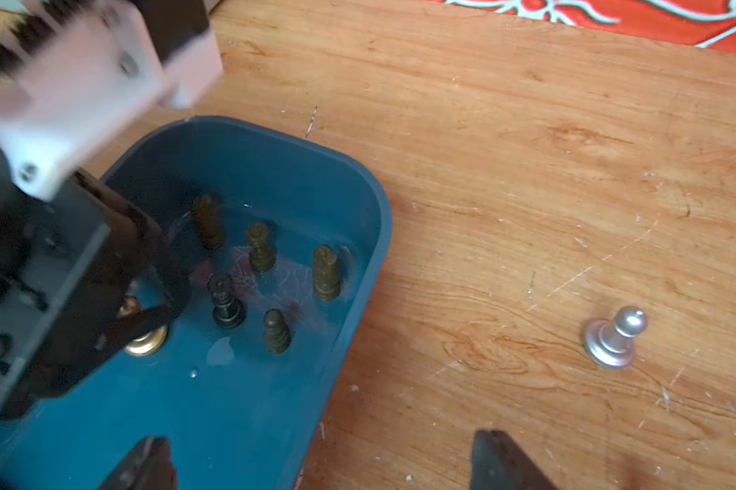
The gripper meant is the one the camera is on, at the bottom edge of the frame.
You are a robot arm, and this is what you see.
What is the separation between the fingertips and the silver pawn @ (611, 336)?

Around 22.1 centimetres, I'd say.

